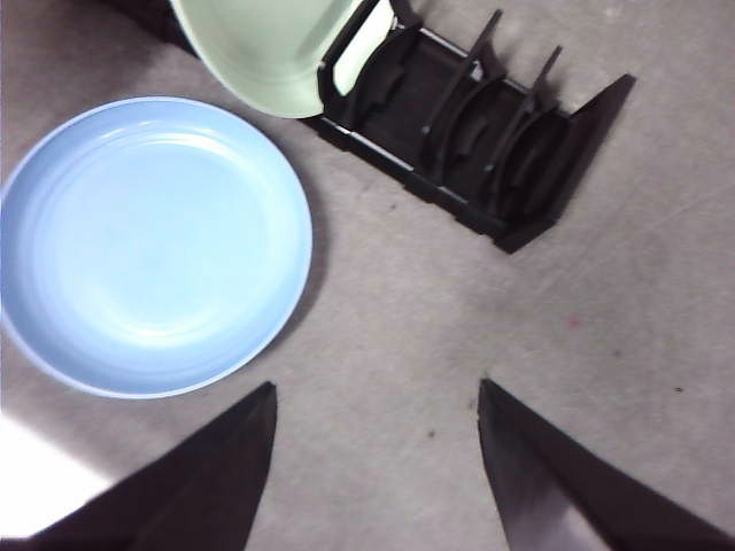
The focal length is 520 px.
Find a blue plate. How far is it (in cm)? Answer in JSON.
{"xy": [156, 223], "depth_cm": 35.6}
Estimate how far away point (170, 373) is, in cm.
32.8
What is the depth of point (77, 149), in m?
0.35
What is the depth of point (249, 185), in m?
0.36
